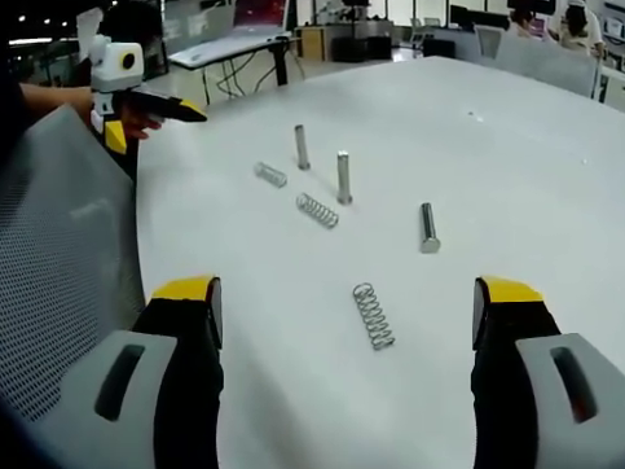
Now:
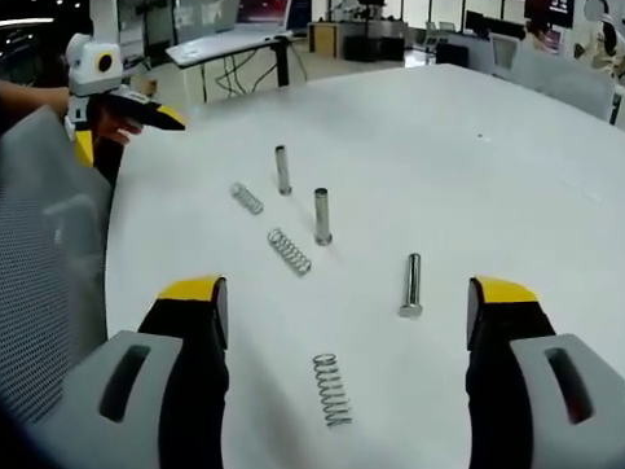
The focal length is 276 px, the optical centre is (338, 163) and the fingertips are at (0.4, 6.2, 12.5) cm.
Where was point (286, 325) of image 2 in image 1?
[322, 269]
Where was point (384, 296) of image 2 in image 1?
[405, 238]
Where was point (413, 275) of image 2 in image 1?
[428, 220]
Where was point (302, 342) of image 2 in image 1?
[337, 281]
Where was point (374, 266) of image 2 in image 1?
[392, 216]
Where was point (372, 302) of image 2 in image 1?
[395, 243]
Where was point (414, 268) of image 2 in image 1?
[428, 215]
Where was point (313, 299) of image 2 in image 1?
[342, 246]
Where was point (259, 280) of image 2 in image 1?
[290, 237]
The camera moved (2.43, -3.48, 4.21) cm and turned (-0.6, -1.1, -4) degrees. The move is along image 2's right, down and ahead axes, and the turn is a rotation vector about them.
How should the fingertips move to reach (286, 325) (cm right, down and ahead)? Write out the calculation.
Match in image 1: (322, 269)
Lens distortion: too large to triangulate
Depth by eye: about 17.6 cm
Right of the camera: about -3.9 cm
Down from the camera: about 12.0 cm
Offset = (right, down, depth) - fingertips = (-3.9, 12.0, 17.6) - (0.4, 6.2, 12.5) = (-4.3, 5.8, 5.1) cm
Between the fingers? no
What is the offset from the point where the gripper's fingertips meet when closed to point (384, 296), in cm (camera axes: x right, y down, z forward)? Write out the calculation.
Match in image 1: (405, 238)
Lens distortion: too large to triangulate
Depth by eye: about 19.9 cm
Right of the camera: about 3.7 cm
Down from the camera: about 10.6 cm
Offset = (right, down, depth) - fingertips = (3.7, 10.6, 19.9) - (0.4, 6.2, 12.5) = (3.3, 4.4, 7.4) cm
Between the fingers? no
